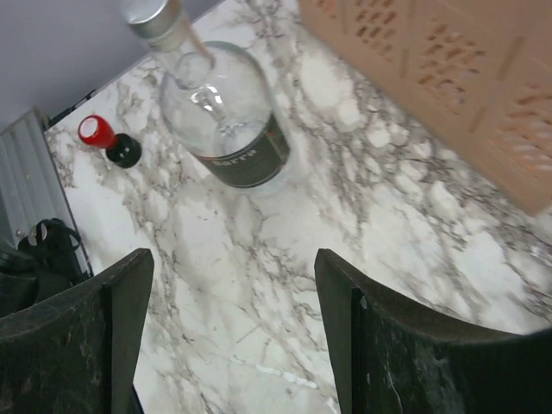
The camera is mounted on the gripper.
Prompt: Would a gripper starting at the left edge of the image have more or less risk of hitting the red-capped dark bottle near 123,151 than one at the right edge?
Response: More

Prompt: Should the camera swing right or left to carry the silver cap near 151,25 away from the centre of the view?
Response: Right

